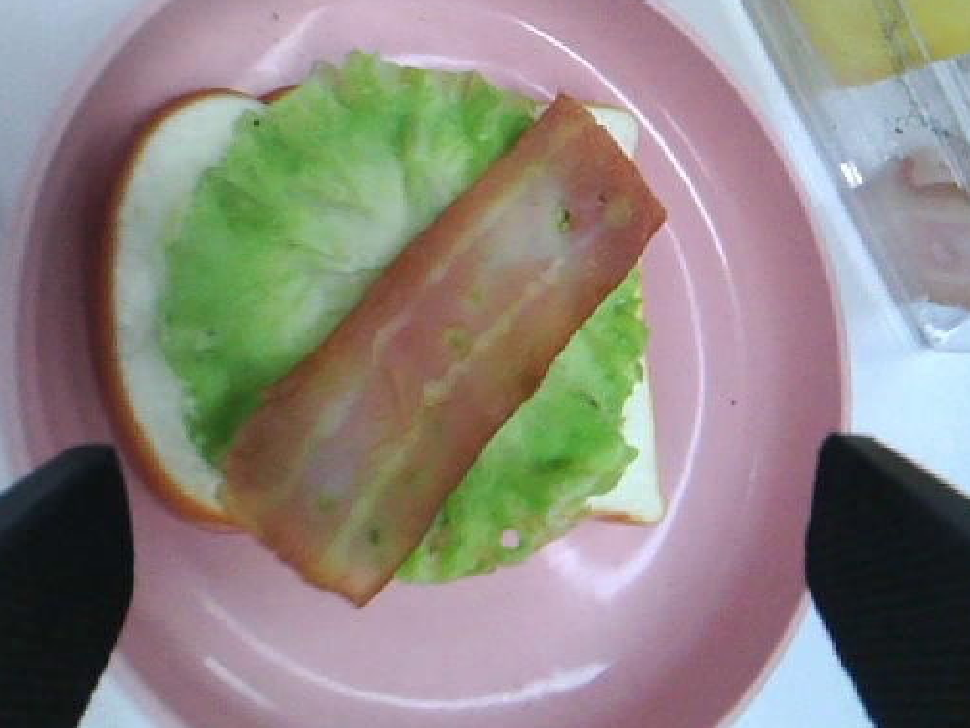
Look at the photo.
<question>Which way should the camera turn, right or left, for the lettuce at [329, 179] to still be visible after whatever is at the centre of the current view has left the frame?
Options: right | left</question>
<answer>left</answer>
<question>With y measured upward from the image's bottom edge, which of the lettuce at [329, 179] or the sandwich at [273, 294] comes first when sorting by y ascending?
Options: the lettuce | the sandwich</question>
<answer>the sandwich</answer>
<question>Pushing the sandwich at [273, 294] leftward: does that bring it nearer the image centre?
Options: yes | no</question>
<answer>no</answer>
